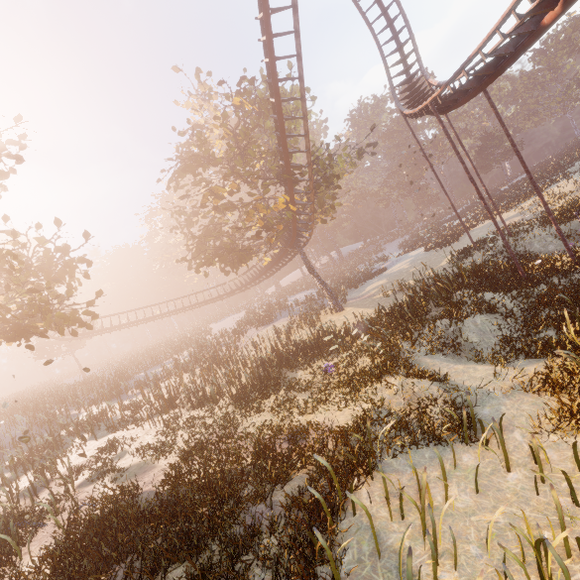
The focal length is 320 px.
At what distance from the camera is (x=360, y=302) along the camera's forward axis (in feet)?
89.3

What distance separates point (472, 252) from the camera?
2184 centimetres

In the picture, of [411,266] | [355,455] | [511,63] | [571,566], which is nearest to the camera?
[571,566]

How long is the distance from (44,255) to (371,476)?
13.9m

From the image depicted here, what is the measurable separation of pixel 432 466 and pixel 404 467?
0.63 m

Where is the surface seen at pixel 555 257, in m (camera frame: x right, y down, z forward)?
(13.16, -1.59, 15.89)

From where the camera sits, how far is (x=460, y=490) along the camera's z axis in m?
6.35

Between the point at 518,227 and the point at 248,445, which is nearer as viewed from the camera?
the point at 248,445

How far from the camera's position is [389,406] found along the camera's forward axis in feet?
31.1

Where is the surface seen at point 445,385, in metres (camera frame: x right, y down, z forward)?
(4.90, 3.02, 9.96)

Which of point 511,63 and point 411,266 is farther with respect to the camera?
point 411,266

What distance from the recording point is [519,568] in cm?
464

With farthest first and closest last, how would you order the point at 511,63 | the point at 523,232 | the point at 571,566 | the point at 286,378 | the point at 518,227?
the point at 518,227 > the point at 523,232 > the point at 286,378 > the point at 511,63 > the point at 571,566

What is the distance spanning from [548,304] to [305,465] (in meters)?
11.5

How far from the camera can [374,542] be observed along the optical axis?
5359 millimetres

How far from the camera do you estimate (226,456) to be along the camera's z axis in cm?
999

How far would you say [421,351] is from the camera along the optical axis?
12.2 m

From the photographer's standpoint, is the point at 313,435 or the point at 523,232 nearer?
the point at 313,435

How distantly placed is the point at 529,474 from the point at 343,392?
5.77 m

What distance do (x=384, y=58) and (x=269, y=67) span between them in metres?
11.1

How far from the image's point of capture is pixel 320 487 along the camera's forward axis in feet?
21.6

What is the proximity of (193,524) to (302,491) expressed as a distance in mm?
2821

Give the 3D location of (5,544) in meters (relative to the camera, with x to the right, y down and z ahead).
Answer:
(-8.31, 7.45, 8.96)
